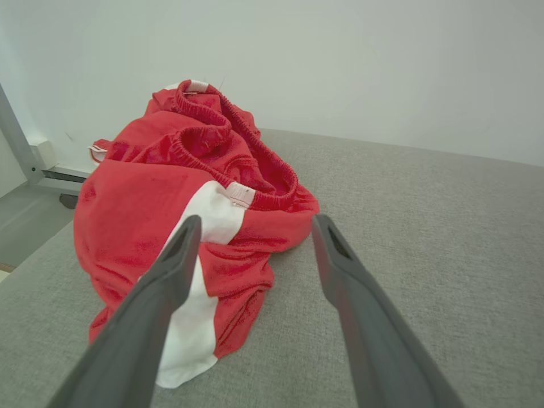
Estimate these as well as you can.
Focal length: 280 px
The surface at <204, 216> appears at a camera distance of 7.0 inches.
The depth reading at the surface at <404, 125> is 22.8 inches.
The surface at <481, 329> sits 7.0 inches from the camera.
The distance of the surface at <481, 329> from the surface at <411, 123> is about 19.1 inches.
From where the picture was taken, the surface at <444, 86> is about 20.7 inches away.
